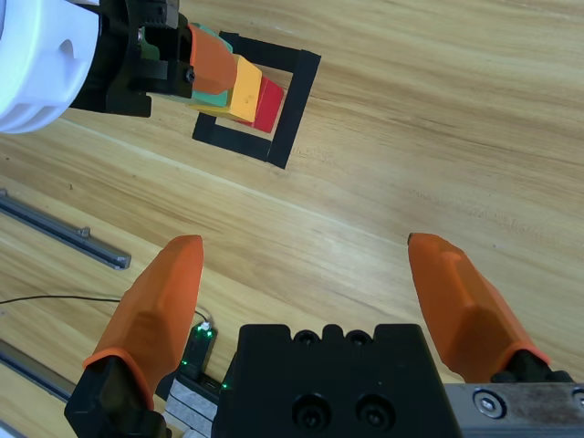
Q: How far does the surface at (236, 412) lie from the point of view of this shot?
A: The surface at (236, 412) has a depth from the camera of 64 millimetres.
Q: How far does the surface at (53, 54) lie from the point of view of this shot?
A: The surface at (53, 54) has a depth from the camera of 105 millimetres.
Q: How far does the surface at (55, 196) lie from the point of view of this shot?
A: The surface at (55, 196) has a depth from the camera of 414 millimetres.
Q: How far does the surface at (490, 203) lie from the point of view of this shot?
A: The surface at (490, 203) has a depth from the camera of 280 millimetres.
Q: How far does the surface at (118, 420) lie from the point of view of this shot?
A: The surface at (118, 420) has a depth from the camera of 75 millimetres.
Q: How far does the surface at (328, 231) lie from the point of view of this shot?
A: The surface at (328, 231) has a depth from the camera of 321 millimetres.
